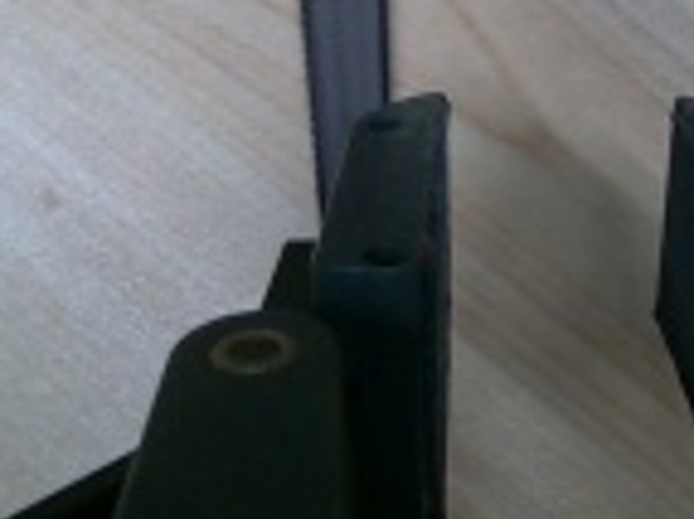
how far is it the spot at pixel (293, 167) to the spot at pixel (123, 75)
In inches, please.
0.9 inches
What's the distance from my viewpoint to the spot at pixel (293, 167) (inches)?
4.7 inches
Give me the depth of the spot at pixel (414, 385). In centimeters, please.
7.5 centimeters
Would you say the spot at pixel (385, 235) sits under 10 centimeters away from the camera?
yes
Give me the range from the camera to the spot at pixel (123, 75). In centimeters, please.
12.1 centimeters
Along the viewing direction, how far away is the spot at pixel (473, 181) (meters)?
0.116 meters
